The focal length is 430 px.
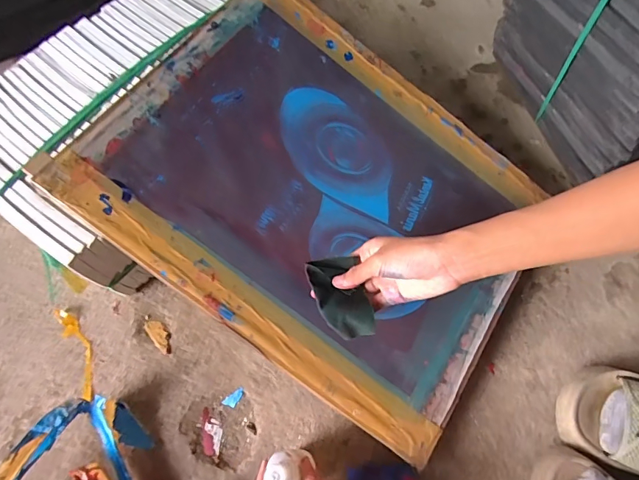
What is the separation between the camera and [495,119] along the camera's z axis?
67.2cm

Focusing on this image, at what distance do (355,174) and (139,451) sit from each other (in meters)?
0.394

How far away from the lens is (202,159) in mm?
452

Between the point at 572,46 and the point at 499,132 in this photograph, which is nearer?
the point at 572,46

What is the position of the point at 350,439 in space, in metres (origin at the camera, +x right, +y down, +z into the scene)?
(0.035, 0.224, 0.480)

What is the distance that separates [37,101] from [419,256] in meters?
0.495

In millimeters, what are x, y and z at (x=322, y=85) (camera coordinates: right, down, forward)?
(3, -182, 503)

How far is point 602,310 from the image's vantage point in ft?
1.781

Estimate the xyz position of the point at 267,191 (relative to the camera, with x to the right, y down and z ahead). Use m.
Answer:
(-0.056, -0.052, 0.462)

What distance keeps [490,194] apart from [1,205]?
0.561 meters

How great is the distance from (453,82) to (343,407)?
558 mm

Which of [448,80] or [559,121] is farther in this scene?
[448,80]

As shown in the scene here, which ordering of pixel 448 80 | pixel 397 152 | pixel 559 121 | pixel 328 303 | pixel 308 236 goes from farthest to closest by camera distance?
pixel 448 80 → pixel 559 121 → pixel 397 152 → pixel 308 236 → pixel 328 303

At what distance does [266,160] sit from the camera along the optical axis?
18.57 inches

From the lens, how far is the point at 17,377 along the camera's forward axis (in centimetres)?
51.9

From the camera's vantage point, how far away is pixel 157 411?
498 millimetres

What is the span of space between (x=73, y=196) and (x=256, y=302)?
0.203 metres

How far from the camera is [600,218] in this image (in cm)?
32.3

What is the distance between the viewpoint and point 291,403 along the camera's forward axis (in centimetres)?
49.6

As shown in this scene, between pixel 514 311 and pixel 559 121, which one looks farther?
pixel 559 121

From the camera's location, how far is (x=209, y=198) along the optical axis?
444 mm

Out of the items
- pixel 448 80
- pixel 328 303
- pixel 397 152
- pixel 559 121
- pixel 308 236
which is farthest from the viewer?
pixel 448 80

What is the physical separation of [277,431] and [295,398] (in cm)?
4.1
